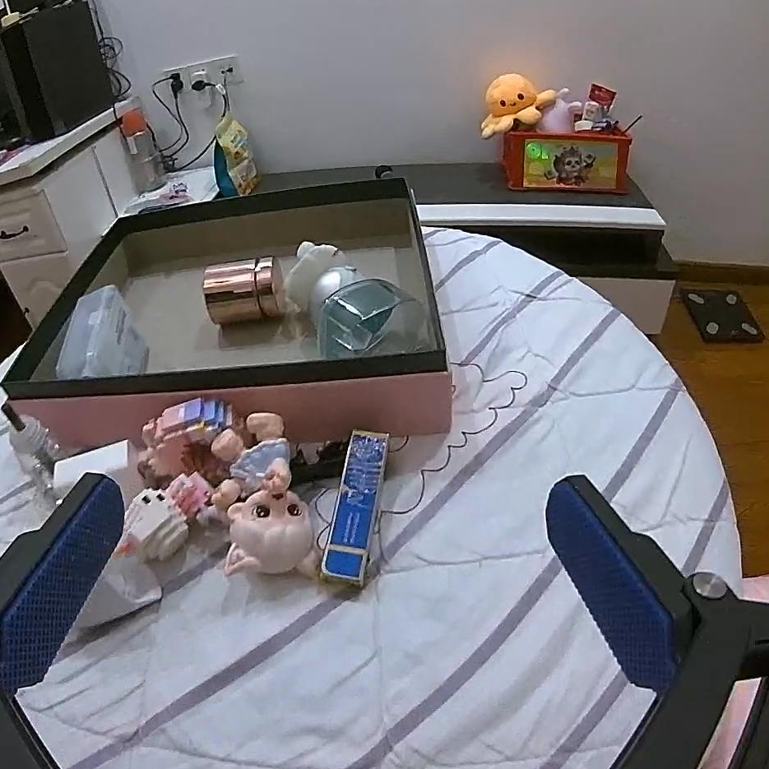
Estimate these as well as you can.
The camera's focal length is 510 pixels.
I need the width of the copper tin.
approximately 56 millimeters
Which one is farther, camera-wise: the blue flat box at [356, 509] or the copper tin?
the copper tin
how far is the orange toy box at [568, 159] from the blue flat box at [356, 509] in real life
approximately 1170 millimeters
